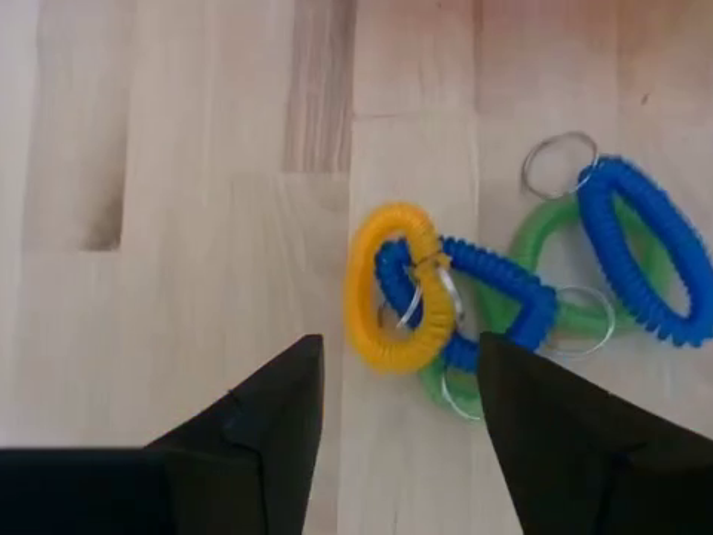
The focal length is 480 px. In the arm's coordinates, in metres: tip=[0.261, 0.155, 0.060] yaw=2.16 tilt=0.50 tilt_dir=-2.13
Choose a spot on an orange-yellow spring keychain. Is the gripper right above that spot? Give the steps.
Orange-yellow spring keychain: at (394, 355)
Where the gripper would land: (416, 343)
Gap right in the picture: about -0.006 m
Gap up in the picture: about -0.004 m
Picture right, in the arm's axes = (cos(yaw), sin(yaw)) = (cos(2.16), sin(2.16)) = (-0.556, 0.831)
Picture up, in the arm's axes = (-sin(yaw), cos(yaw)) = (-0.831, -0.556)
Move = gap right * picture right + gap up * picture up = -0.006 * (-0.556, 0.831) + (-0.004) * (-0.831, -0.556) = (0.007, -0.003) m
New position = tip + move = (0.261, 0.155) + (0.007, -0.003) = (0.268, 0.152) m
Distance to move = sqrt(0.007^2 + (-0.003)^2) = 0.008 m
Lined up (within 0.02 m)? 0.008 < 0.02, so yes
